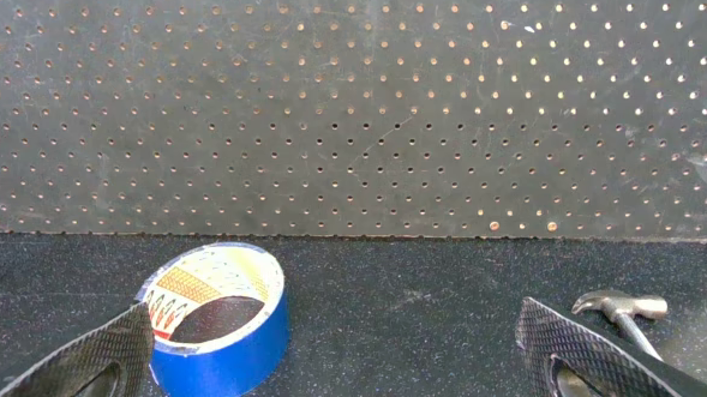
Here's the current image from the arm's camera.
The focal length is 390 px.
If this photo were flipped horizontally, would the blue tape roll appear on the right or left side of the gripper?
[A] right [B] left
Answer:
A
If the blue tape roll swapped spots with whatever lies at the centre of the frame, would the blue tape roll head left or right?
[A] left [B] right
Answer:
B
